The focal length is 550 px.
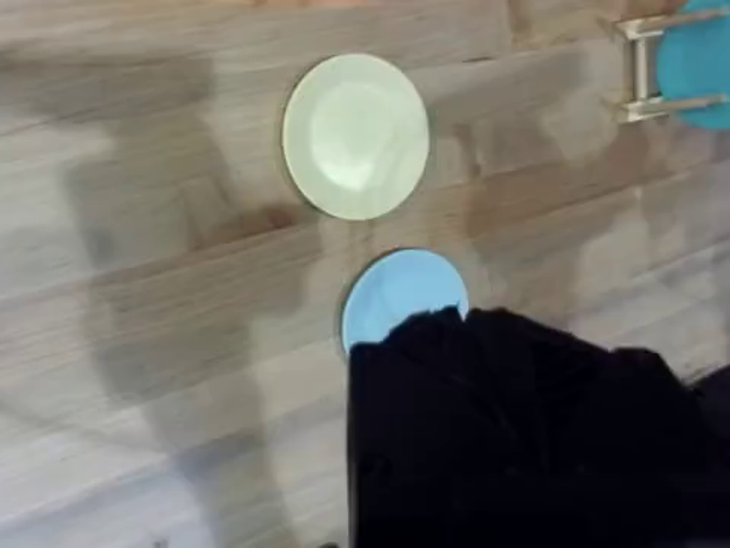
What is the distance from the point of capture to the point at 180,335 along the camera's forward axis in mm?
367

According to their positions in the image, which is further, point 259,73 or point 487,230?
point 487,230

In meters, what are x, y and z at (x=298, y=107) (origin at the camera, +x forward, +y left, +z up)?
(0.381, 0.046, 0.115)

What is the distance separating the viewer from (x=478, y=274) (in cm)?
47.5

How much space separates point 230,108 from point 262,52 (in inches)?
1.72

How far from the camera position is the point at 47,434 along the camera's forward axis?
33.8cm

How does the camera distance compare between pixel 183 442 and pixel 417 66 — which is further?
pixel 417 66

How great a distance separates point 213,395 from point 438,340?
0.257 metres

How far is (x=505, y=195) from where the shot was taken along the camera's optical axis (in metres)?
0.473

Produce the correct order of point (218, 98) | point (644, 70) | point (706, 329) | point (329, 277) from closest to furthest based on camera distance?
point (218, 98), point (329, 277), point (644, 70), point (706, 329)

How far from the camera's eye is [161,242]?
0.353m

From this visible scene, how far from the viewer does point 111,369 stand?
0.350 meters

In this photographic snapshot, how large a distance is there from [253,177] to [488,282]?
0.224 meters

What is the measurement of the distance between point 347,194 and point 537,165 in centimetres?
18.1

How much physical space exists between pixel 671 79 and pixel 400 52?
0.262 meters

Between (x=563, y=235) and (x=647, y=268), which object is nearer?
(x=563, y=235)

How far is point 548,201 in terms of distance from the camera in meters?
0.495

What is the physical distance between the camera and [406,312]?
17.44 inches

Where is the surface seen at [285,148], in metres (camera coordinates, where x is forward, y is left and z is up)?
(0.379, 0.055, 0.086)

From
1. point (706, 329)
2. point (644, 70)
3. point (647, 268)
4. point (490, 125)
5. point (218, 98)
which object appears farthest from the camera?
point (706, 329)

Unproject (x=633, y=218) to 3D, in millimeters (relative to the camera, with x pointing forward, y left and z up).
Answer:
(547, -257, 53)

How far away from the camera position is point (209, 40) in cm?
35.1
